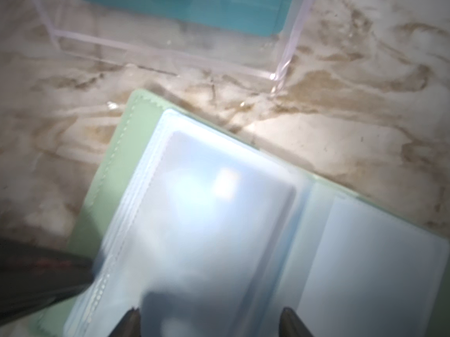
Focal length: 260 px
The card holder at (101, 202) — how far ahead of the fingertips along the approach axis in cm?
About 3.0 cm.
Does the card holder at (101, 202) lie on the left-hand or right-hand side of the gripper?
Left.
